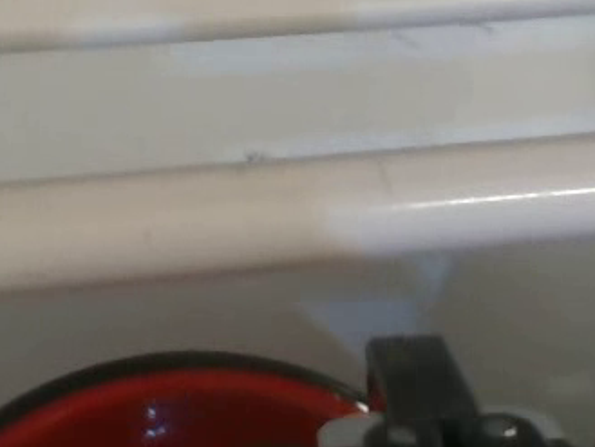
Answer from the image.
Measured in 3D, the distance from the spot at pixel (x=212, y=223) to the spot at pixel (x=541, y=47) is 20cm.
The spot at pixel (x=443, y=75) lies at a distance from the spot at pixel (x=297, y=254) of about 17cm.
Behind the spot at pixel (x=264, y=230), at a greater camera distance, sits the spot at pixel (x=541, y=47), by 17cm.
The camera sees the spot at pixel (x=297, y=254) at a depth of 19cm.
The spot at pixel (x=275, y=371) is at a depth of 24cm.
